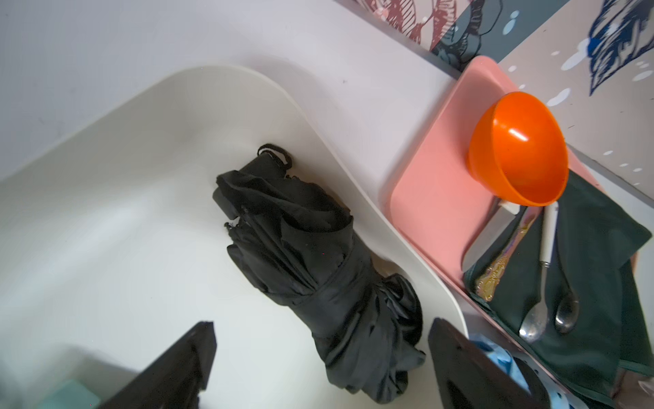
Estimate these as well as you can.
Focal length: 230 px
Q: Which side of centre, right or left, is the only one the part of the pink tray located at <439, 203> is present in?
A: right
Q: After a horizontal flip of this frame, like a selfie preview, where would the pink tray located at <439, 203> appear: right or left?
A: left
